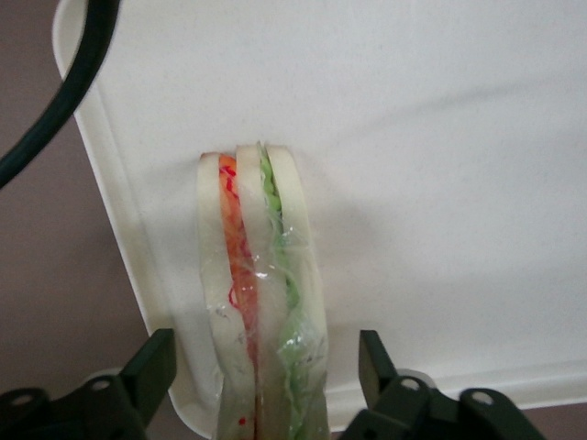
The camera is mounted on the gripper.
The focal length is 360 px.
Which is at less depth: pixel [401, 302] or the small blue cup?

Can't see any small blue cup

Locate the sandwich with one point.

[260, 303]

